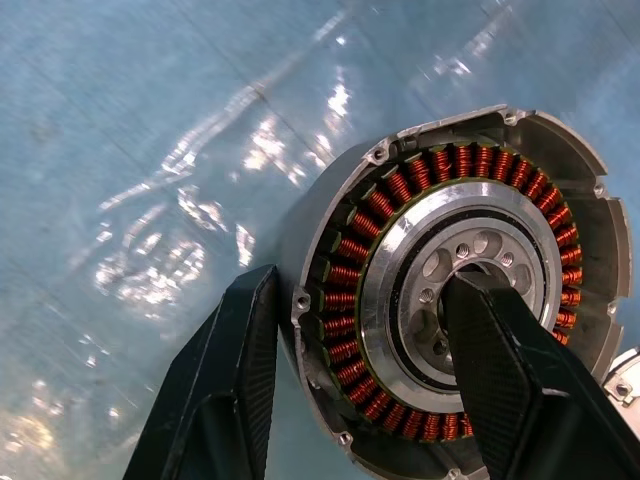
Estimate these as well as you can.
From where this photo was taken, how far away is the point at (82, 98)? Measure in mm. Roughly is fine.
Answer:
109 millimeters.
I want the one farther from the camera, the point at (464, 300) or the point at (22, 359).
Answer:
The point at (22, 359).
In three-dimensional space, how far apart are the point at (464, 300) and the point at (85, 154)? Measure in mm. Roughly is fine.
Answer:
106 millimeters.
